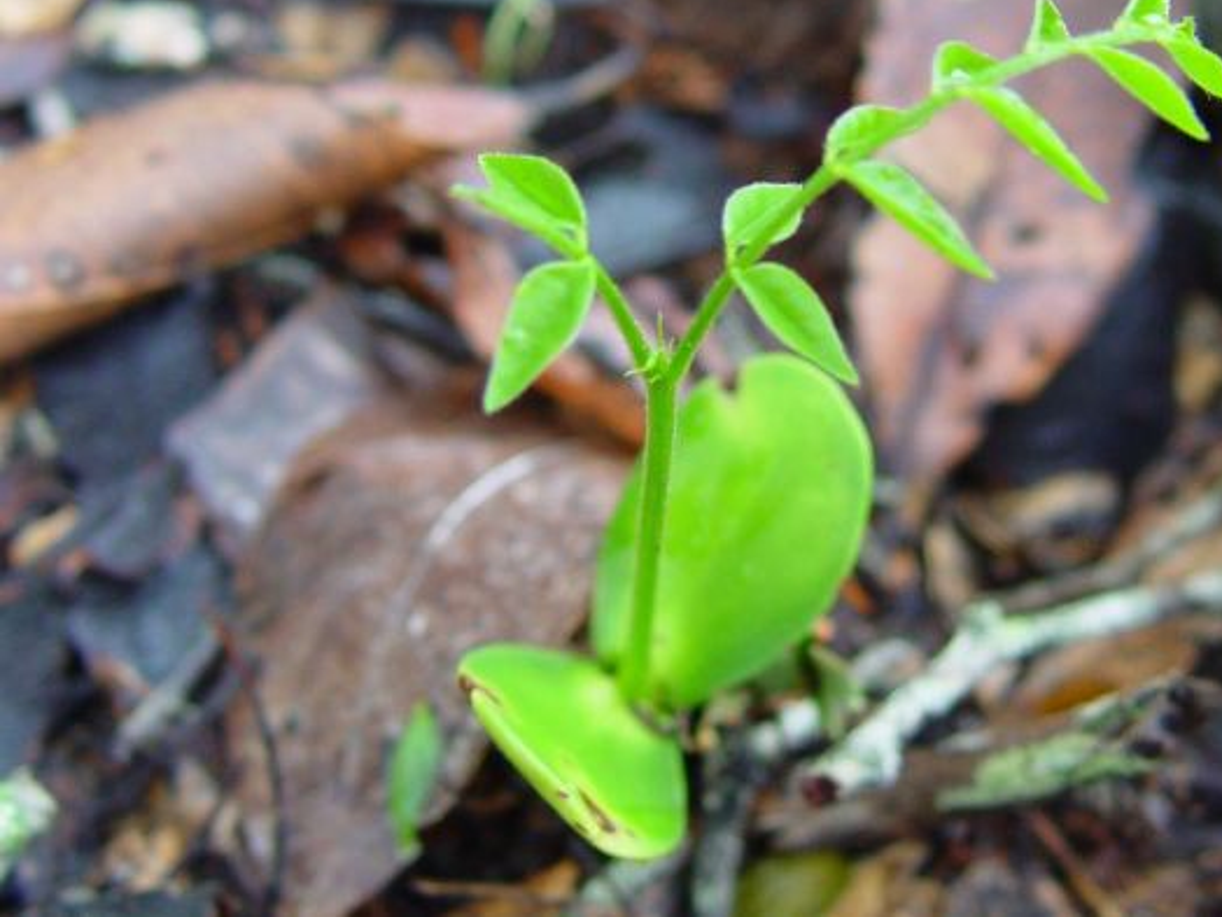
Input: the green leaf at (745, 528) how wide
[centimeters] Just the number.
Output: 1.9
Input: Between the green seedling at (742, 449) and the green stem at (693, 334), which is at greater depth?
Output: green seedling
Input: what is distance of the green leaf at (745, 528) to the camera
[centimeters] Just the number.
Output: 18.3
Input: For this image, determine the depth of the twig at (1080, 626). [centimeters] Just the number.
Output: 20.3
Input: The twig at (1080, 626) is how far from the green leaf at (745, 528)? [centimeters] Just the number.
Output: 3.8
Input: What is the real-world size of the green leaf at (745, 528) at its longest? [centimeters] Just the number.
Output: 3.0
